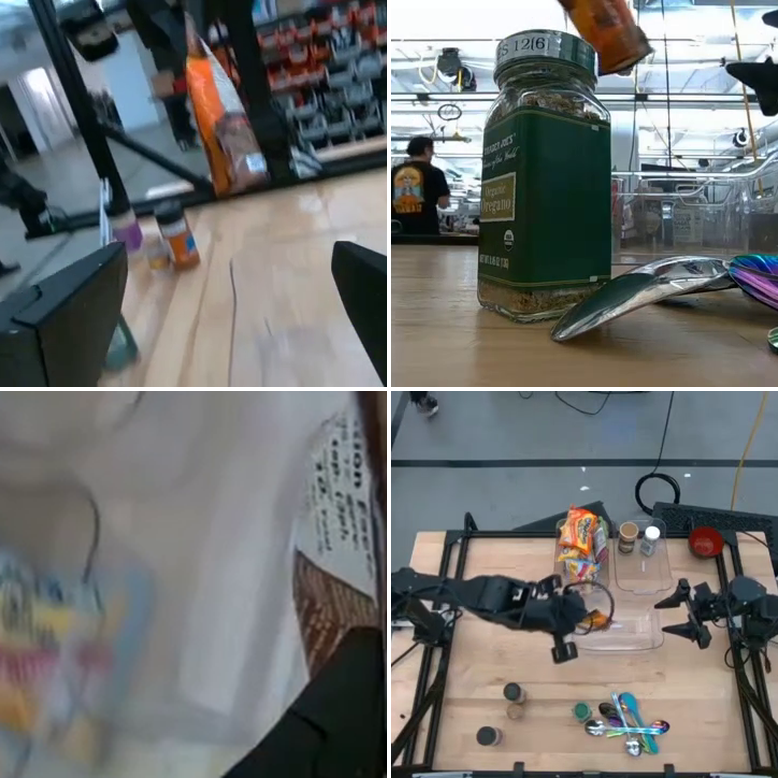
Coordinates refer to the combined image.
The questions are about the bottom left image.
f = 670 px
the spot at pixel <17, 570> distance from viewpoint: 380 mm
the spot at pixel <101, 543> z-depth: 440 mm
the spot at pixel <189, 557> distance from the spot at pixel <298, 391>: 131 mm
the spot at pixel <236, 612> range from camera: 402 mm
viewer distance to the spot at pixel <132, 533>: 436 mm
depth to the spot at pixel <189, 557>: 420 mm
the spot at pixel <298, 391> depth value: 428 mm
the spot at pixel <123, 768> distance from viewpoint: 398 mm
